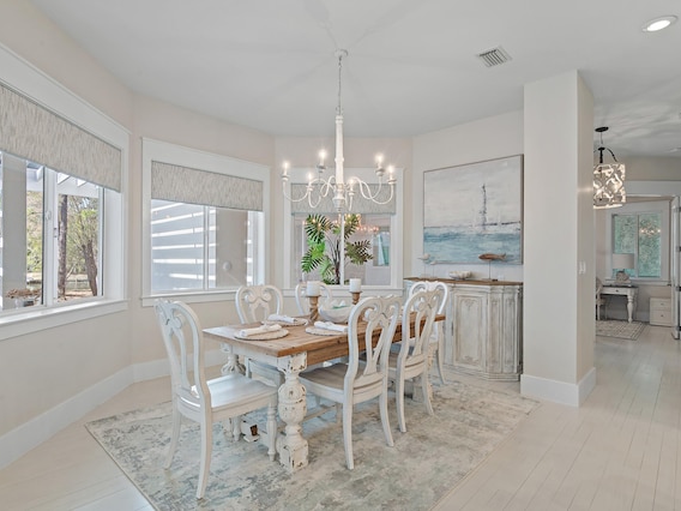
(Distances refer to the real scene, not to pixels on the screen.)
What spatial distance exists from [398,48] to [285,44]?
2.82 feet

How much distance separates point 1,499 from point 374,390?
2.08 m

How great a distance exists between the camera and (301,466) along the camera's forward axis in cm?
229

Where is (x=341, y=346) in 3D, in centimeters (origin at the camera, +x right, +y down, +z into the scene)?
(0, 59, 258)

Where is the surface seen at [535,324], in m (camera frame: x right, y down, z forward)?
(1.78, 0.63, 3.70)

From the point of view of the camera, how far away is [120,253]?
361cm

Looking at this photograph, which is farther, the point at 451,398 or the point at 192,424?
the point at 451,398

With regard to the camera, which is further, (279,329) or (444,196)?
(444,196)

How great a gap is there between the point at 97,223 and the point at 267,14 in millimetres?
2403

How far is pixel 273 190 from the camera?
513 centimetres

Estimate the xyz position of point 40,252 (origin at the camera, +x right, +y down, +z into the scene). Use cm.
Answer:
(-222, -2, 283)

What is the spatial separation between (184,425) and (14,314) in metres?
1.36

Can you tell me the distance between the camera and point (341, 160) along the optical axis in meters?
2.97

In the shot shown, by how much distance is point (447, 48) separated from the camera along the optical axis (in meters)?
3.04

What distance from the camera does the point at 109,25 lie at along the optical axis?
2.68 meters

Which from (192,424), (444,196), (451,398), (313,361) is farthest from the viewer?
(444,196)

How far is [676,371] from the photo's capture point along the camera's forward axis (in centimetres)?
461

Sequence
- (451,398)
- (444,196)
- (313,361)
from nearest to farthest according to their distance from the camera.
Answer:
(313,361) < (451,398) < (444,196)

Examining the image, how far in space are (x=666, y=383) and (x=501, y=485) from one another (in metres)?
3.10

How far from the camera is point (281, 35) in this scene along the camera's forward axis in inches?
112

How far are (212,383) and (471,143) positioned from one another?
155 inches

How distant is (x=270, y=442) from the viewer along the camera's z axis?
2.41 m

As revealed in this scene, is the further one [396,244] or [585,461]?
[396,244]
